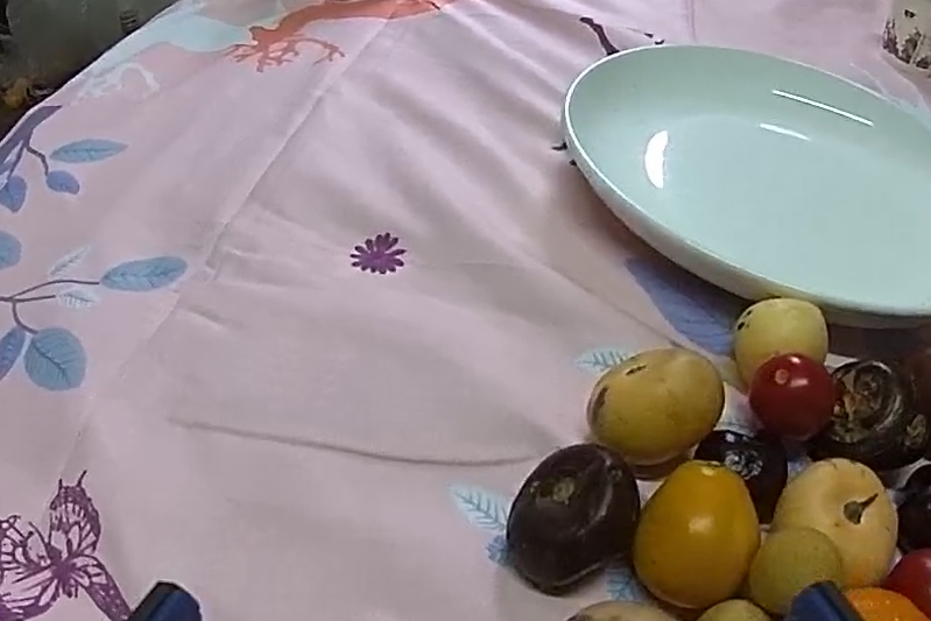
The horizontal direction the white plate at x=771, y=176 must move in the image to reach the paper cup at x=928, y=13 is right.
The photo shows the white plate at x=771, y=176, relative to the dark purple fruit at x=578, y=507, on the right.
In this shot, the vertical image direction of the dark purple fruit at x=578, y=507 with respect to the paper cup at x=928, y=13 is down.
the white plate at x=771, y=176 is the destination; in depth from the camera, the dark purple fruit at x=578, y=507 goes farther
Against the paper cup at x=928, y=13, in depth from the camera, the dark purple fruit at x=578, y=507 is closer.
